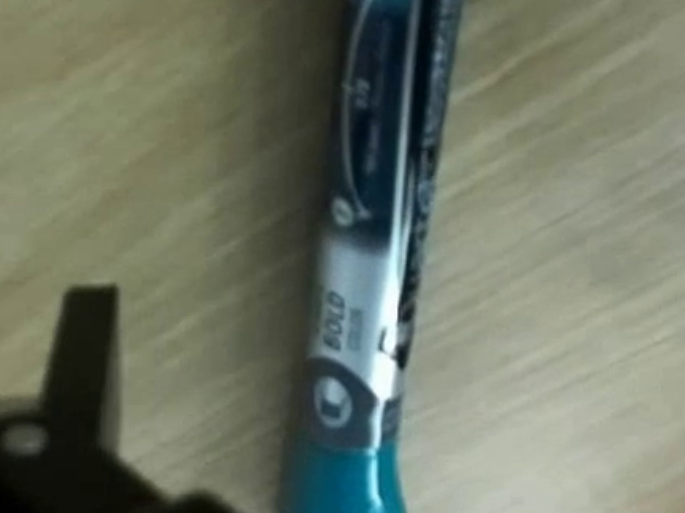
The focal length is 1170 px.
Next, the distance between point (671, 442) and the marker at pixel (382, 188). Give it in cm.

Approximately 9.5 cm

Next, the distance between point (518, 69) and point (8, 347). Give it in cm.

Approximately 9.1 cm

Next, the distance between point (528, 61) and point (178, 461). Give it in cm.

Approximately 9.3 cm

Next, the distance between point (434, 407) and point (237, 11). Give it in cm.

Approximately 8.6 cm

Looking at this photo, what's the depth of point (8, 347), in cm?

Approximately 18.7 cm

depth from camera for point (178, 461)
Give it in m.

Approximately 0.209 m

